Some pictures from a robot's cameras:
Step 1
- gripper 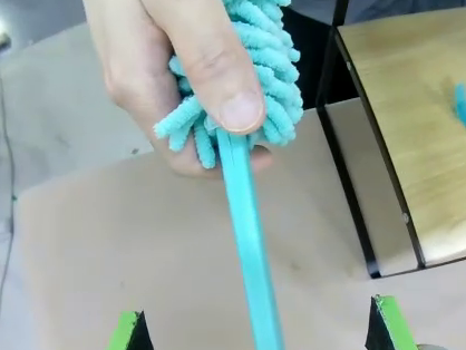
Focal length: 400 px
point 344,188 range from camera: 44 centimeters.
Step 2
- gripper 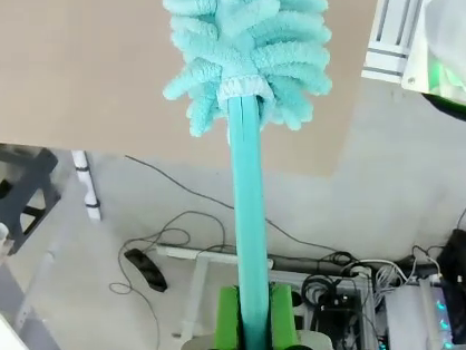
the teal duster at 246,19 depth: 12 centimeters.
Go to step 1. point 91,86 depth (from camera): 158 centimeters.
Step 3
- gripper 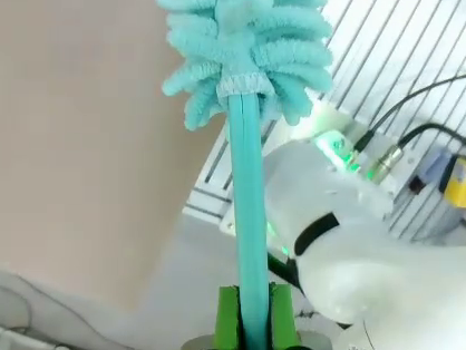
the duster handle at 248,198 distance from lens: 12 centimeters.
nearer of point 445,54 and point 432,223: Point 445,54.
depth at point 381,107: 56 centimeters.
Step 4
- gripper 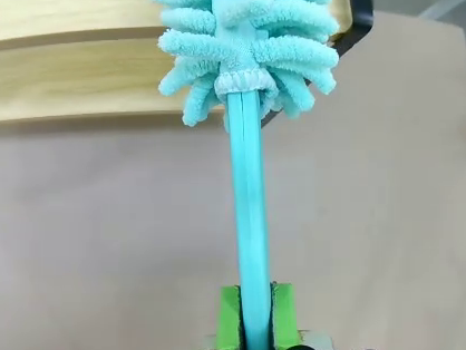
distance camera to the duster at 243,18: 12 centimeters.
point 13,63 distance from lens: 34 centimeters.
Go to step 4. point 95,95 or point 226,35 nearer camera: Point 226,35.
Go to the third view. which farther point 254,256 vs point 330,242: Point 330,242.
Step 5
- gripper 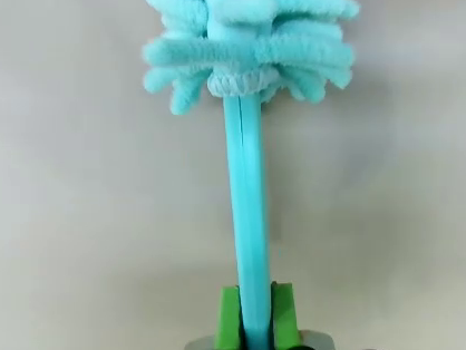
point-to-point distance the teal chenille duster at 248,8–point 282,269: 12 centimeters.
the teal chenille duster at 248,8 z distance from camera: 12 centimeters.
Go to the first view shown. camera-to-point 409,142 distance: 28 centimeters.
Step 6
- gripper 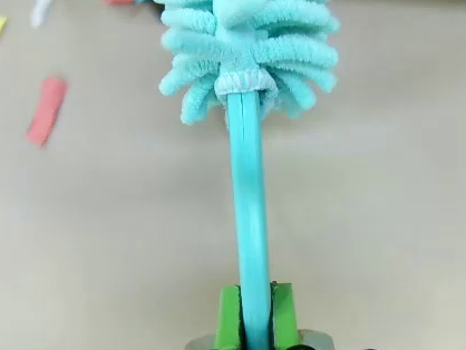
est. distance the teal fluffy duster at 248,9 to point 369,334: 23 centimeters.
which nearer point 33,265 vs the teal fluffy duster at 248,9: The teal fluffy duster at 248,9.
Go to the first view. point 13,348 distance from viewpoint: 127 centimeters.
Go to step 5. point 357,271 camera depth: 18 centimeters.
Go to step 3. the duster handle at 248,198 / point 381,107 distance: 49 centimeters.
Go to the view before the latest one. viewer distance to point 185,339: 21 centimeters.
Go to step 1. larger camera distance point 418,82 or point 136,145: Point 136,145.
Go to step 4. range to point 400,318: 55 centimeters.
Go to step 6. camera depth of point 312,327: 26 centimeters.
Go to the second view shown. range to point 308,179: 160 centimeters.
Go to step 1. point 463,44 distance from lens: 30 centimeters.
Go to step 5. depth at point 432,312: 17 centimeters.
